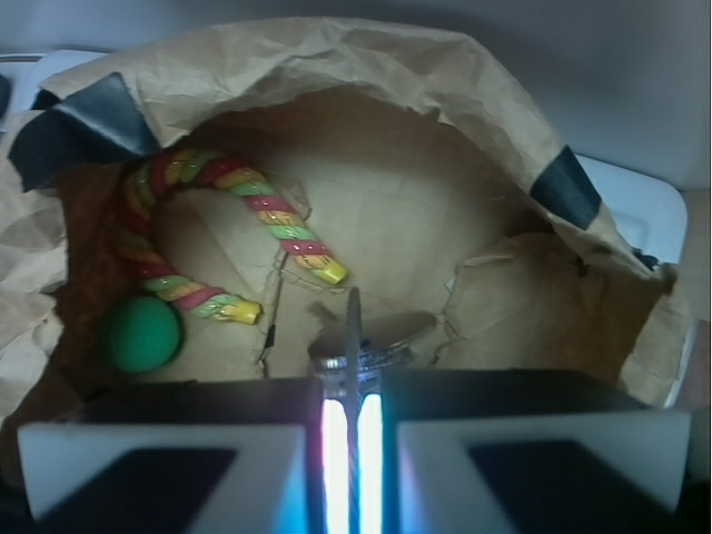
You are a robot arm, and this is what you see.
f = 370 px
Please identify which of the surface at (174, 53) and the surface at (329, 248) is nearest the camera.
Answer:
The surface at (174, 53)
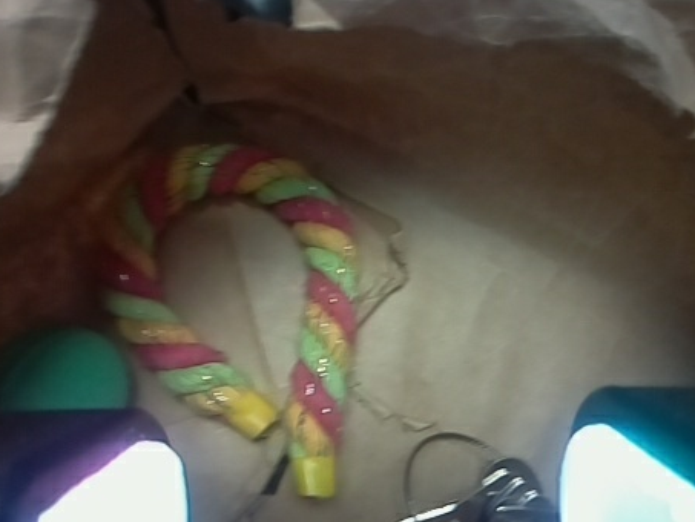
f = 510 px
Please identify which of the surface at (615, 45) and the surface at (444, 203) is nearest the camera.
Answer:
The surface at (615, 45)
